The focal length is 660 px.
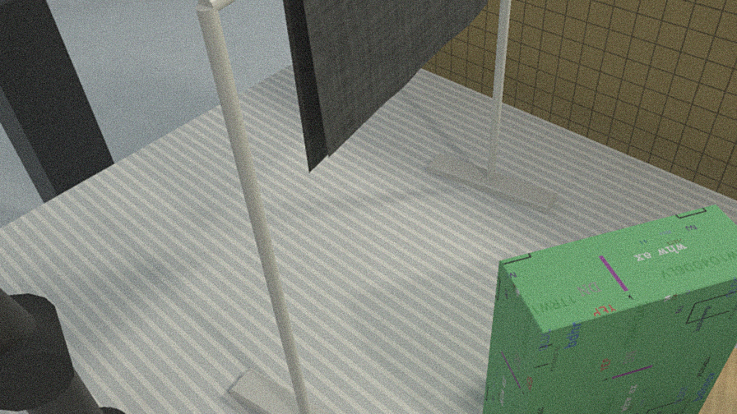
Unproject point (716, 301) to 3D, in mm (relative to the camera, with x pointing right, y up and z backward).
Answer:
(218, -59, -413)

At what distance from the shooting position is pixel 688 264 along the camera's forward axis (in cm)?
41.1

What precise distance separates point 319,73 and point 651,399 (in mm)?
335

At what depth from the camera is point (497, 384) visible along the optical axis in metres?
0.491

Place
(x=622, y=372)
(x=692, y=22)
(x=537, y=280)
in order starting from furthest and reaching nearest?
(x=692, y=22) > (x=622, y=372) > (x=537, y=280)

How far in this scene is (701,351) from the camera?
0.453 metres

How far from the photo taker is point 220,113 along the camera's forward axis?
3.157 feet

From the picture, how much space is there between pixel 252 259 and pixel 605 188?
427 mm

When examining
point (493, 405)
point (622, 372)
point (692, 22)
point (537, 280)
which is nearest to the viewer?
point (537, 280)

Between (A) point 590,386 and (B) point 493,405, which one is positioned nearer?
(A) point 590,386

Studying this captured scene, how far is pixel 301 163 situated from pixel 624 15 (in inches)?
17.22

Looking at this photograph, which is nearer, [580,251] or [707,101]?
[580,251]

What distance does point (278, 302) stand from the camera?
46.6 centimetres

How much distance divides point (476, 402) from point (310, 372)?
0.519 feet

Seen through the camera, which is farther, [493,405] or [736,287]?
[493,405]

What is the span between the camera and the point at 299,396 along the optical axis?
55.0 centimetres

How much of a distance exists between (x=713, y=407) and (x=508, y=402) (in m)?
0.230

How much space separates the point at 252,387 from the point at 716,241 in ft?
1.332

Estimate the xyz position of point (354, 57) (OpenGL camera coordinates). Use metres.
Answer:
(-0.009, 0.097, -0.430)

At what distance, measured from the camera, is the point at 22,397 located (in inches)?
17.65

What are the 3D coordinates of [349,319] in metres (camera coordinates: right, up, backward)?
(-0.019, -0.115, -0.676)

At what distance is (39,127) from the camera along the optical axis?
5.038 ft

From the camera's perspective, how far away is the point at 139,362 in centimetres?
65.3
